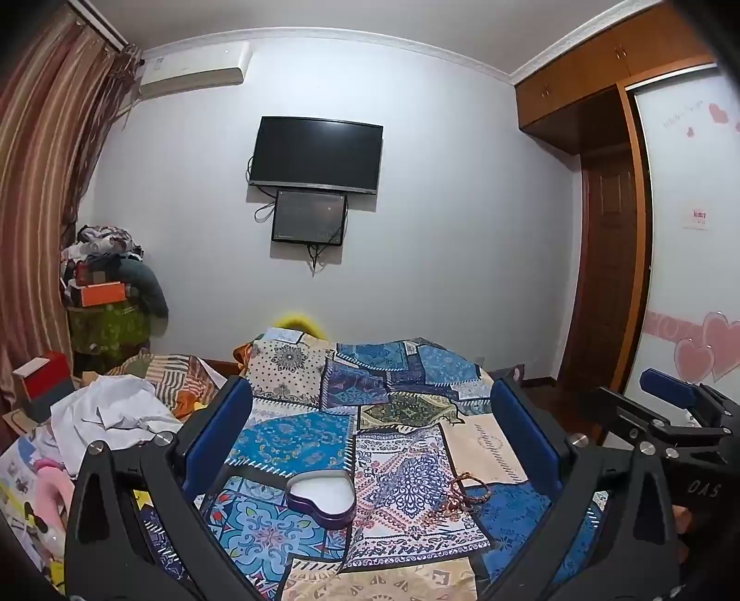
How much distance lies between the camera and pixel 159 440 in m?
0.062

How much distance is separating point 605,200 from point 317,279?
2192mm

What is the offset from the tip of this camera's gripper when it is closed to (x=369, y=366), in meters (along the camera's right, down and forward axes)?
(-0.006, 0.195, 0.803)

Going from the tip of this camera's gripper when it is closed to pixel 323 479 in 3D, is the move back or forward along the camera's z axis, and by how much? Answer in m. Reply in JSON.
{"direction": "forward", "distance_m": 0.217}

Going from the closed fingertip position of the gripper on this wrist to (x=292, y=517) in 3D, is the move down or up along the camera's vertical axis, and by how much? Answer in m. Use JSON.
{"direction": "down", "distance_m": 0.255}

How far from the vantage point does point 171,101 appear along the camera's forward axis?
1230 millimetres

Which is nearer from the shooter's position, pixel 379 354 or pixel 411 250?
pixel 379 354

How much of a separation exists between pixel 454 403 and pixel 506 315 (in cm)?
141.9

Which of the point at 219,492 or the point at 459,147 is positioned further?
the point at 459,147

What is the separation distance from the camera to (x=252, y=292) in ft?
5.115

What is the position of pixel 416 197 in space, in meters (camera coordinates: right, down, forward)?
(0.277, -0.611, 1.631)

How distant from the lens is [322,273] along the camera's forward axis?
1615mm

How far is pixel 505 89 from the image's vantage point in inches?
63.11

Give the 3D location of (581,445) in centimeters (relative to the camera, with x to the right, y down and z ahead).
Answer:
(6.4, 4.5, 6.0)

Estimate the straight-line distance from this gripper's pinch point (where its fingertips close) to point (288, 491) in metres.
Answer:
0.302

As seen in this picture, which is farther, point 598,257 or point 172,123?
point 598,257

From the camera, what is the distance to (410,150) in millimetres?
1578

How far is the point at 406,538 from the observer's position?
0.229m

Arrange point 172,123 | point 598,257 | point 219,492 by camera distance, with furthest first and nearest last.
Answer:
1. point 598,257
2. point 172,123
3. point 219,492

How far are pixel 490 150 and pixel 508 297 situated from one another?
1057mm

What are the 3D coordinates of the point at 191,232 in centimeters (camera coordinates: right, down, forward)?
(-107.8, -39.6, 143.0)

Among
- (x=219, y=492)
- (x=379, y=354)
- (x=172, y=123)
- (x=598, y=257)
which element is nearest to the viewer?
(x=219, y=492)

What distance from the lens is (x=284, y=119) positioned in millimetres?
1354

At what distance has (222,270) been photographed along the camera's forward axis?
150.5 cm

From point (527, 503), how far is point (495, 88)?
2429 millimetres

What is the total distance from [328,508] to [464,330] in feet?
5.540

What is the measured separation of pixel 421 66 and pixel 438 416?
82.90 inches
